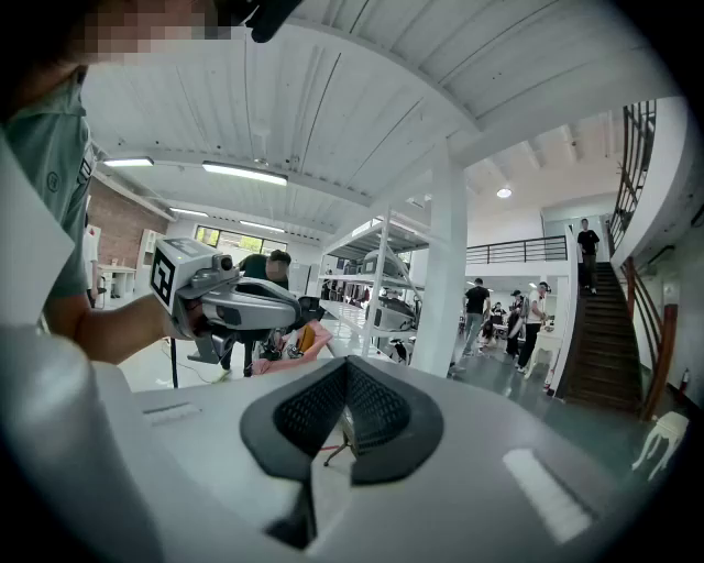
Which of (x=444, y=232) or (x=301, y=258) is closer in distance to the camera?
(x=444, y=232)

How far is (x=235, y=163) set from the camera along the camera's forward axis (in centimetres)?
193.9

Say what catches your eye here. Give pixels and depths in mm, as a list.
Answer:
- pillar [447, 275]: 1142 mm

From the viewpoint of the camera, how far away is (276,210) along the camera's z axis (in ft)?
12.707

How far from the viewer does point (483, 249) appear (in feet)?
18.583

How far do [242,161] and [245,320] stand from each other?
2.983 meters

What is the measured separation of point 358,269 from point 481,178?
6160 millimetres

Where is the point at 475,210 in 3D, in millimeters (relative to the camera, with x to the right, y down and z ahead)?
(5260, -2802, 5711)

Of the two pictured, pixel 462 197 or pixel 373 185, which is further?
pixel 373 185

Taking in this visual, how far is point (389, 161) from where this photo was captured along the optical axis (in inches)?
70.48

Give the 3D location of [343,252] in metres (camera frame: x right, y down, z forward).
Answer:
(-0.097, -0.397, 2.596)

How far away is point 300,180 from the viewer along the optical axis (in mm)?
2335

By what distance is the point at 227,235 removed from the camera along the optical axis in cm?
489.6

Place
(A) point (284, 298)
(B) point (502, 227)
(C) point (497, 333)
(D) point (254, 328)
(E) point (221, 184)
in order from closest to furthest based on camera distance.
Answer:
(D) point (254, 328)
(A) point (284, 298)
(E) point (221, 184)
(C) point (497, 333)
(B) point (502, 227)

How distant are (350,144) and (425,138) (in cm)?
83.1

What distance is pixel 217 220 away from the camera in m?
4.672

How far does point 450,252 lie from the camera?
1.155 m

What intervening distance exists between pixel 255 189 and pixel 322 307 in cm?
275.1
